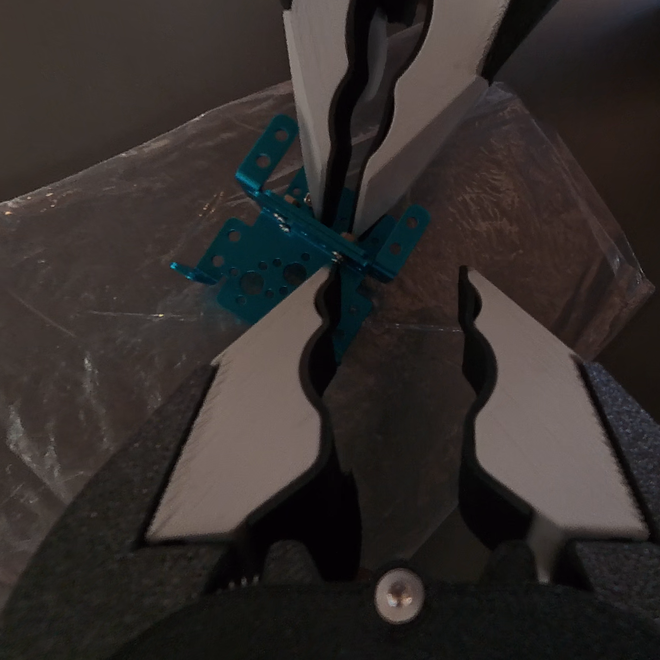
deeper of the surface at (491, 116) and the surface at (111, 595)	surface at (491, 116)
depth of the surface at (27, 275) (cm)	16.1
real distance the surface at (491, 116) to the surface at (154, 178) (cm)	14.9
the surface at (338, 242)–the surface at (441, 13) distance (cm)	7.0
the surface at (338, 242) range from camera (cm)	13.9
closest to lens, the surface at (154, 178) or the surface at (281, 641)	surface at (281, 641)
